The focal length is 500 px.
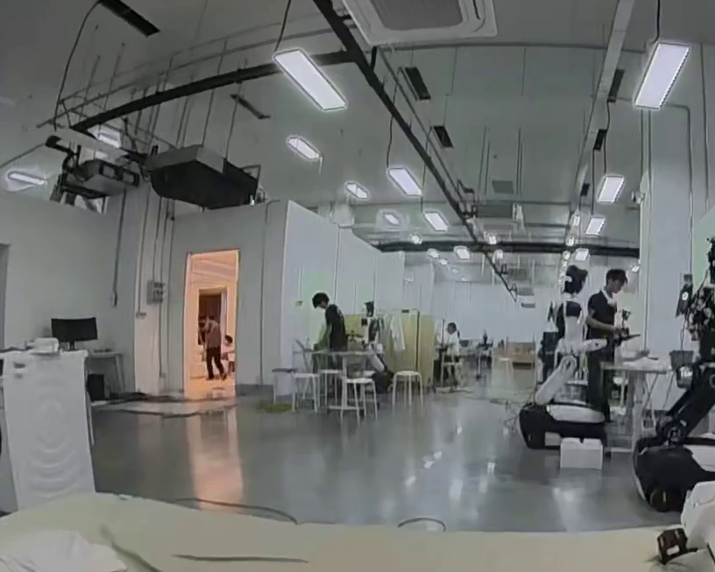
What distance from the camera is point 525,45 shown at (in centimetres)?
588.7

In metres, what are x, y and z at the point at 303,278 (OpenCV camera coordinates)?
(-0.815, -0.134, 7.659)

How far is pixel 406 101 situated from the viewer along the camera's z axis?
671.3 cm

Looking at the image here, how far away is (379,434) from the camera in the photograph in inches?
177.62

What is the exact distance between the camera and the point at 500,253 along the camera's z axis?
23.080 feet

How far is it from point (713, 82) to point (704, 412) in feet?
17.065

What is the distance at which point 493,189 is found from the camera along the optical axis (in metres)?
7.694

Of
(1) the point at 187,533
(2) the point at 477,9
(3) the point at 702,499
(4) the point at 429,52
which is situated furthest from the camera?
(4) the point at 429,52

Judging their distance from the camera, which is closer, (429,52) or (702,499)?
(702,499)

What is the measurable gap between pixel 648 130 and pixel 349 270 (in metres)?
4.620

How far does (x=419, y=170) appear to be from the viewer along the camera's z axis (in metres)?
7.815

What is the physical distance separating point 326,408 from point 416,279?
2397mm

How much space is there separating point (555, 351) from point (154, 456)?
11.517ft

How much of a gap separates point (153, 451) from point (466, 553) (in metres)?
4.030

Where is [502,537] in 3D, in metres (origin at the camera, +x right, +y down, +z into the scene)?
(0.272, 0.501, 0.875)

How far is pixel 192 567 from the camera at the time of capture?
79.3 cm

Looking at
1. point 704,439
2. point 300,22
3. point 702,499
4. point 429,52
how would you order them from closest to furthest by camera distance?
1. point 702,499
2. point 704,439
3. point 300,22
4. point 429,52

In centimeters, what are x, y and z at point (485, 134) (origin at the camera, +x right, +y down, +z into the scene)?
(178.1, -234.7, 730.7)

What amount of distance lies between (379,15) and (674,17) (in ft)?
11.702

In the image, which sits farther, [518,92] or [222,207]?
[222,207]

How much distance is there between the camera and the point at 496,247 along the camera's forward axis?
7026mm

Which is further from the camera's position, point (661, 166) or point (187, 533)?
point (661, 166)

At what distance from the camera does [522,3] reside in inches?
194.01
